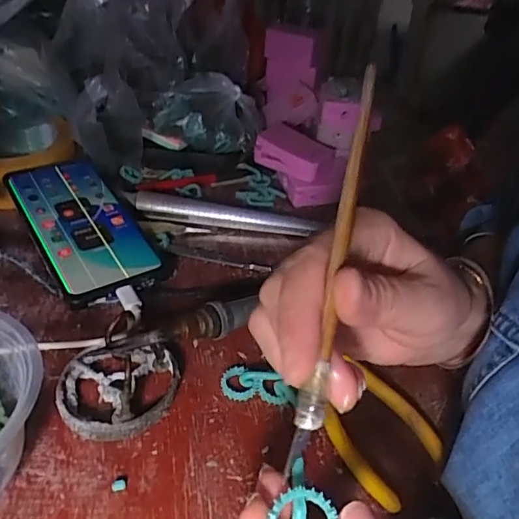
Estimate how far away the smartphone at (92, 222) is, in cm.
39.1
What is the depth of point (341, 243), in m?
0.181
